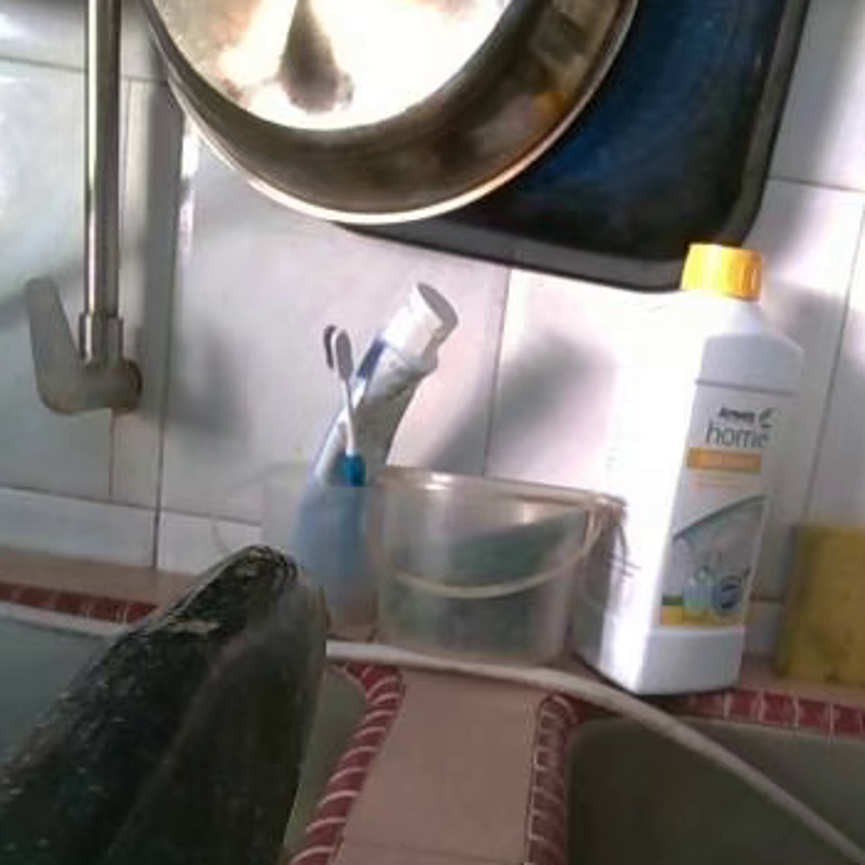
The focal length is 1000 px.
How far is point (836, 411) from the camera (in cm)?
57.2
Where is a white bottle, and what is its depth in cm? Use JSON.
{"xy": [708, 381], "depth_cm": 46.9}
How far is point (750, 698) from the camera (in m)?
0.535
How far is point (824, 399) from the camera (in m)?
0.571
